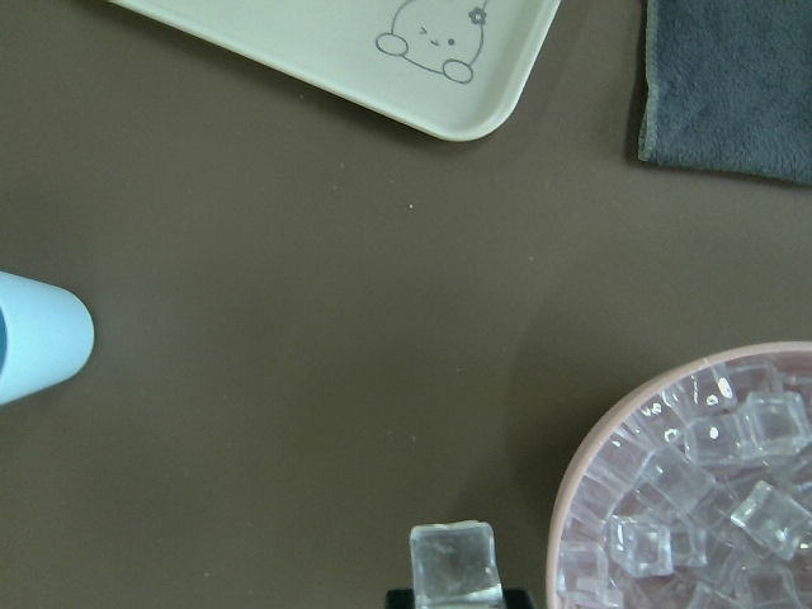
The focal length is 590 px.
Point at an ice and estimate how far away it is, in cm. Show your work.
Pixel: (454, 574)
Edges: (412, 570), (495, 563)
Size in pixels = sqrt((495 - 412)^2 + (570 - 563)^2) = 83 px
Physical size ≈ 2.1 cm
Depth = focal length * physical size / size in pixels = 590 * 2.1 / 83 = 14.9 cm
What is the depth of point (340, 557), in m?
0.34
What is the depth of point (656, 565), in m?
0.28
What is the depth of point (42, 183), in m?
0.35
